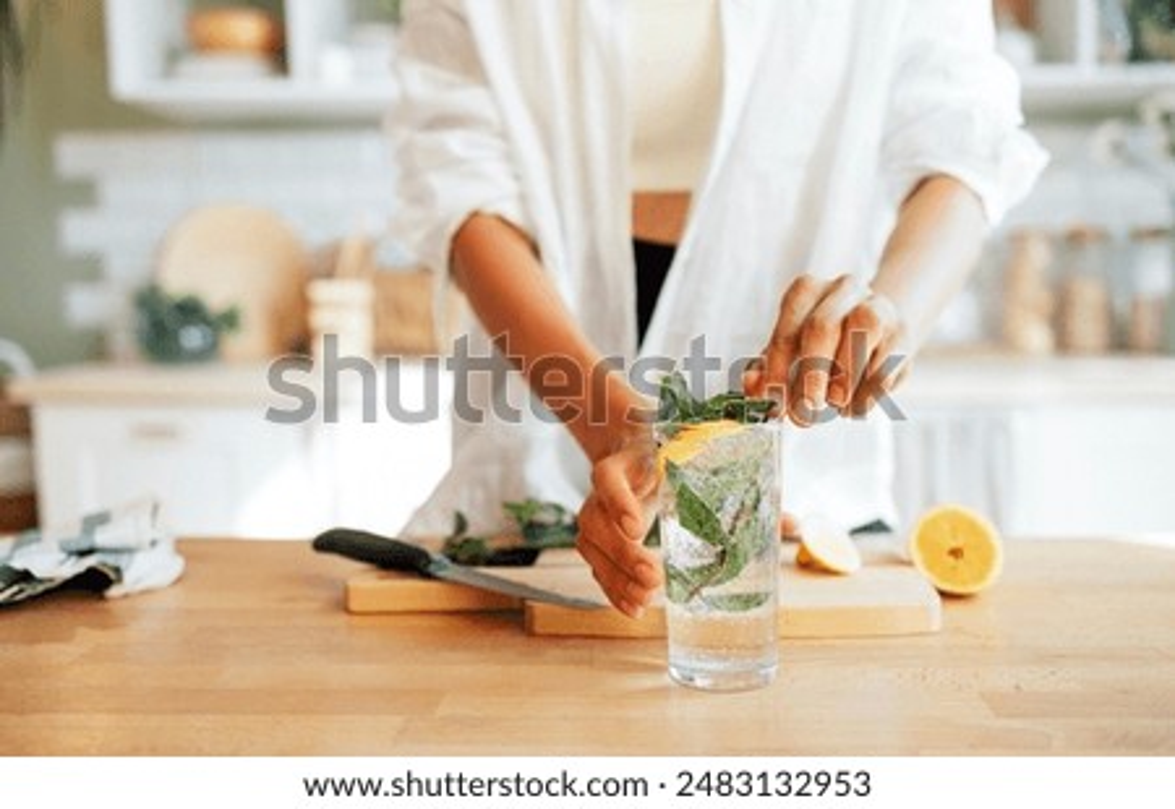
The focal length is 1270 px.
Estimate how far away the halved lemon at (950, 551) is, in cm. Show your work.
Endpoints: (909, 551), (1003, 551)
Actual size: about 6.2 cm
Apparent size = 1003 - 909 = 94 px
Depth = focal length * actual size / apparent size = 1270 * 6.2 / 94 = 83.8 cm
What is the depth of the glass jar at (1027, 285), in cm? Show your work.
Endpoints: (1030, 230), (1030, 355)
Actual size: about 23.8 cm
Apparent size = 355 - 230 = 125 px
Depth = focal length * actual size / apparent size = 1270 * 23.8 / 125 = 241.8 cm
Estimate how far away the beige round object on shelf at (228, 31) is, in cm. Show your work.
Endpoints: (186, 27), (282, 33)
Actual size: about 17.5 cm
Apparent size = sqrt((282 - 186)^2 + (33 - 27)^2) = 96 px
Depth = focal length * actual size / apparent size = 1270 * 17.5 / 96 = 231.5 cm
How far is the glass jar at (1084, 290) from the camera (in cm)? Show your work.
Endpoints: (1085, 227), (1085, 354)
Actual size: about 23.9 cm
Apparent size = 354 - 227 = 127 px
Depth = focal length * actual size / apparent size = 1270 * 23.9 / 127 = 239.0 cm
